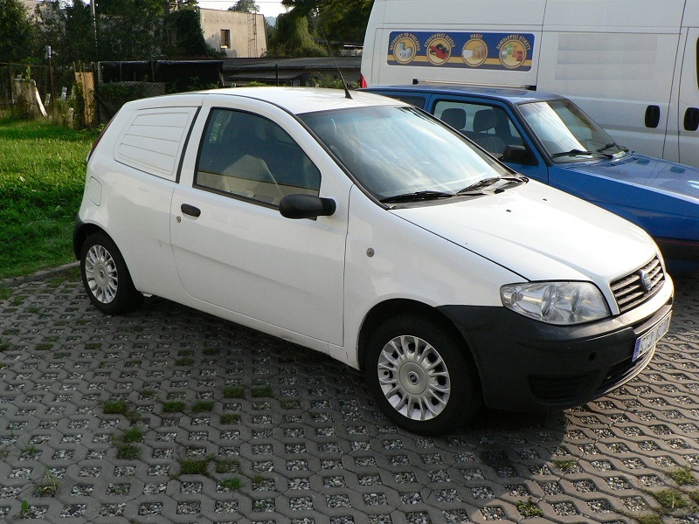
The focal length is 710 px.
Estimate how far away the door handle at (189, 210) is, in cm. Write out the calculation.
Opposite edges: (180, 207), (200, 213)
True size ≈ 11.5 cm
Apparent size = √((200 - 180)² + (213 - 207)²) = 21 px
Depth = focal length × true size / apparent size = 710 × 11.5 / 21 = 388.8 cm
